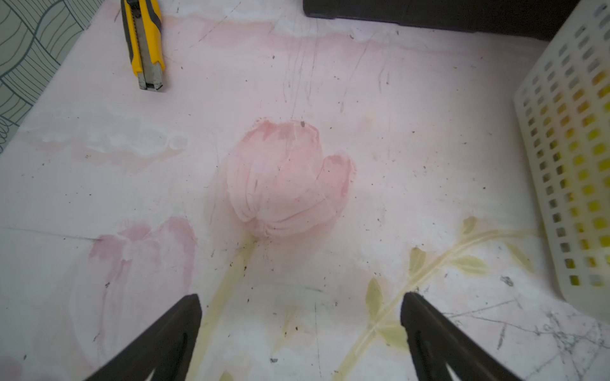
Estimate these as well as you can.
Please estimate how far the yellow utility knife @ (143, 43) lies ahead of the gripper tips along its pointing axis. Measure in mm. About 198 mm.
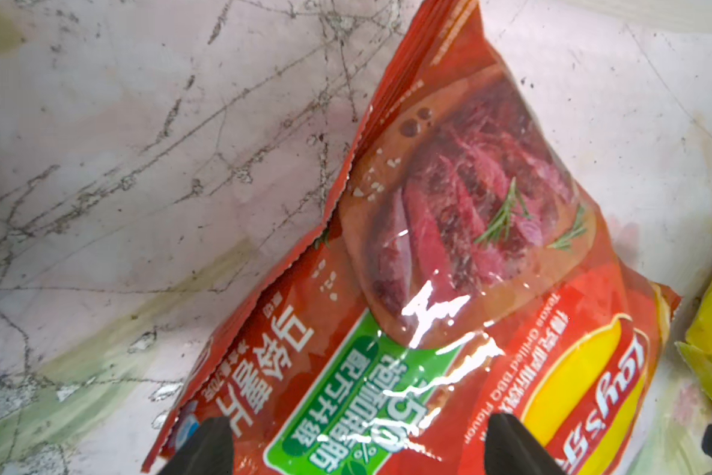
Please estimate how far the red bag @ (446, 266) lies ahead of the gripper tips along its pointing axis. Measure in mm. About 38 mm.
